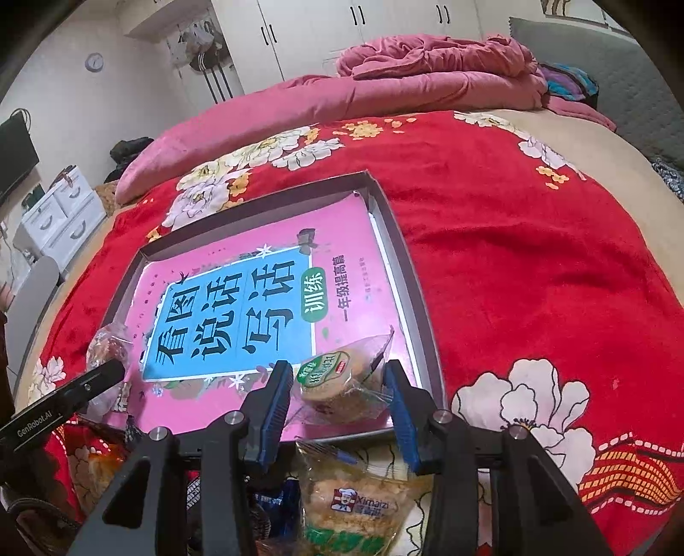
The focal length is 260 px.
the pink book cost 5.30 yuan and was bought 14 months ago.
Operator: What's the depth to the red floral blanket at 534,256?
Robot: 166 mm, roughly.
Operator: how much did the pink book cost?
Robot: the pink book cost 5.30 yuan.
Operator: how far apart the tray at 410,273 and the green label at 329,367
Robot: Around 76 mm.
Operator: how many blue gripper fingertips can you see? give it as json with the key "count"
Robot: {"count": 2}
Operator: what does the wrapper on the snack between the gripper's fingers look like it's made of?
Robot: clear plastic
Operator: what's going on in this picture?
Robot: a gripper with blue fingertips is holding a wrapped snack over a grey-rimmed tray with a pink chinese book in it, all on a bed with a red floral cover.
